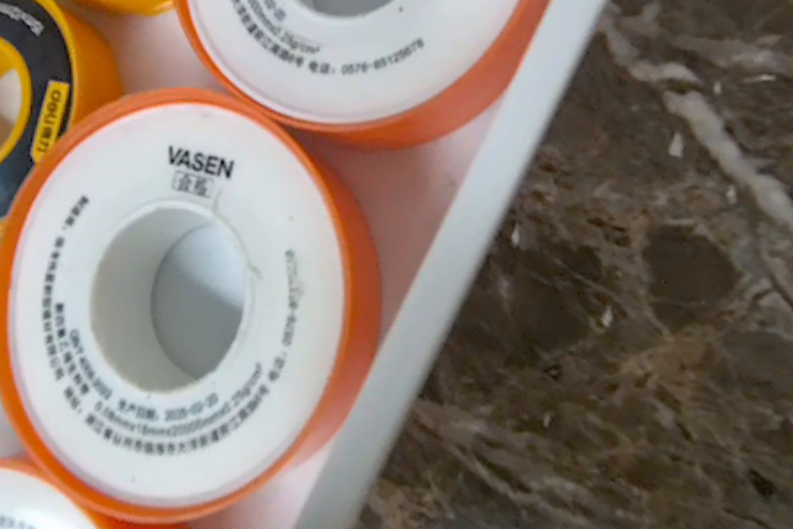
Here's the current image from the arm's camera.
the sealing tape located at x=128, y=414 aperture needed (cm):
8
